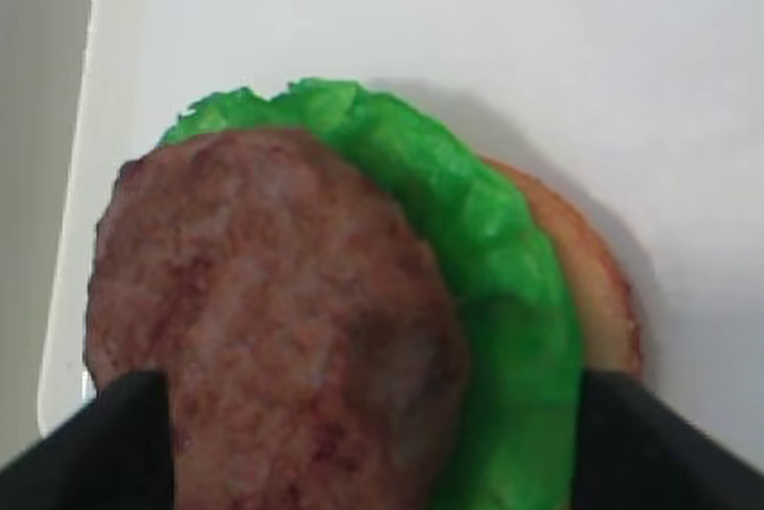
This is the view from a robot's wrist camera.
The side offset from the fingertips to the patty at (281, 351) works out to 0.6 inches left.
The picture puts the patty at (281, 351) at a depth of 6.4 inches.
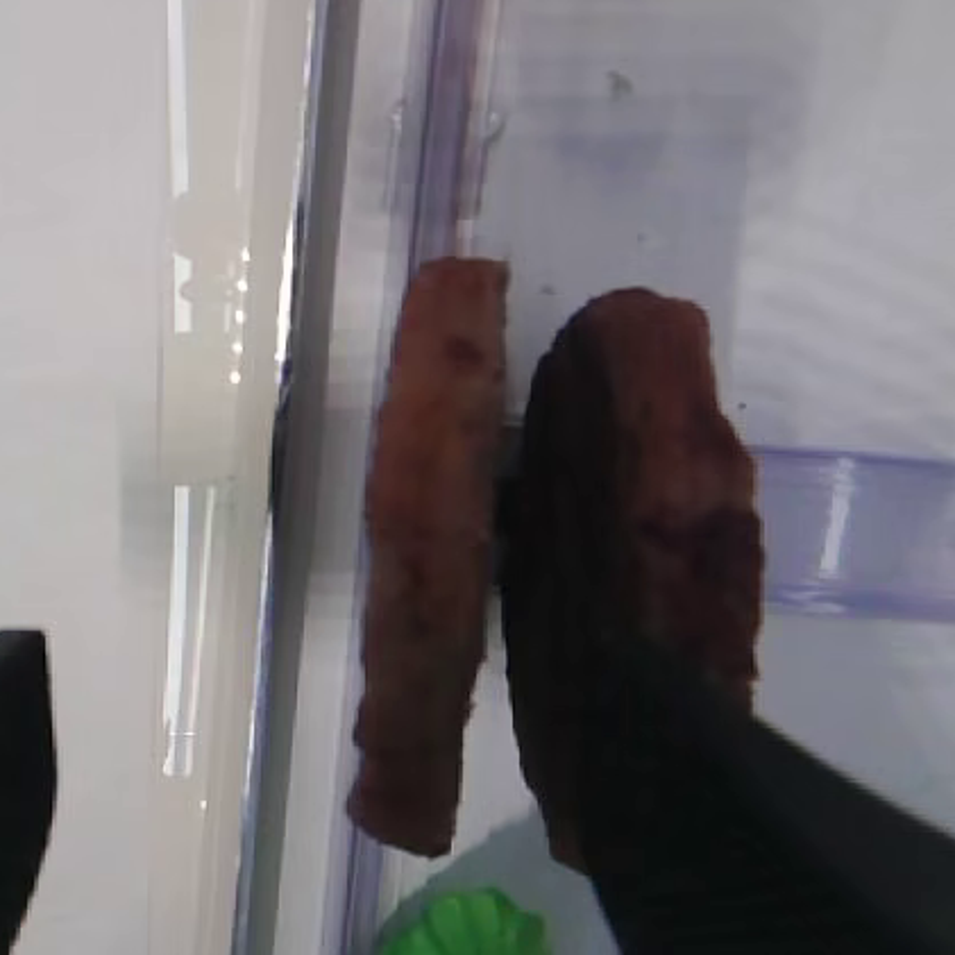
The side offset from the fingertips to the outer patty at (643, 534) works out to 1.6 inches right.
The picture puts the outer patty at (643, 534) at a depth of 5.4 inches.
